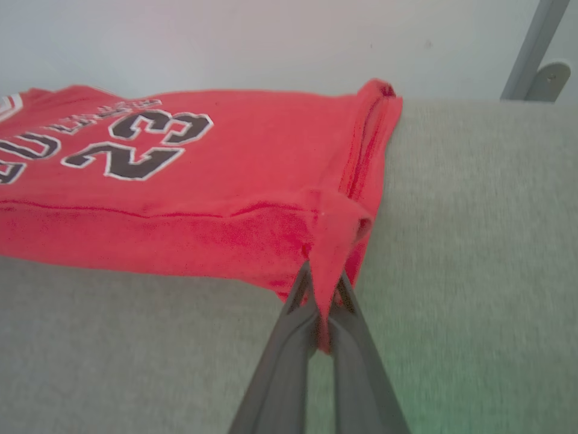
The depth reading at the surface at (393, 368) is 14.0 cm.
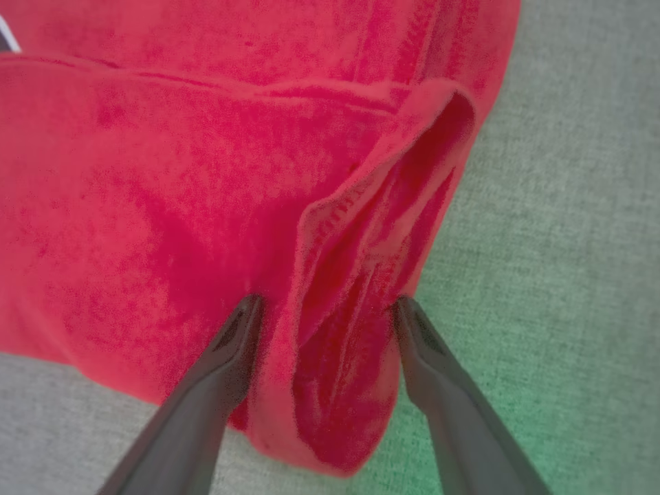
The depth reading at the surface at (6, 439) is 10.3 cm.
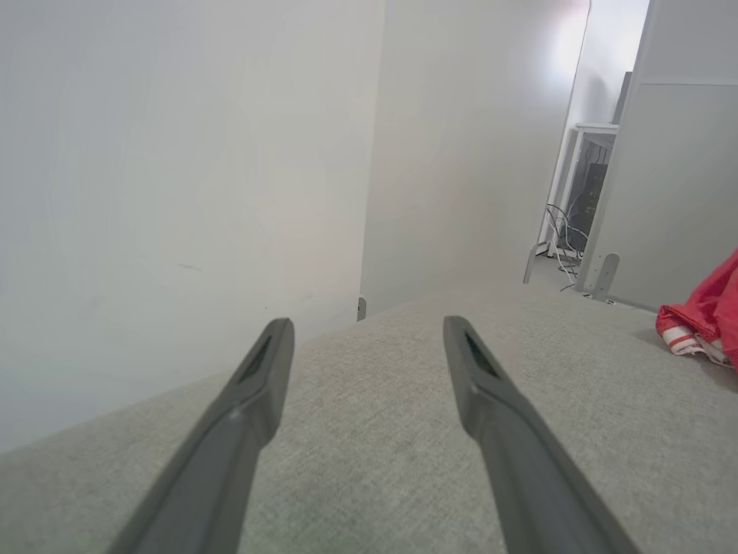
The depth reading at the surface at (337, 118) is 42.7 cm.
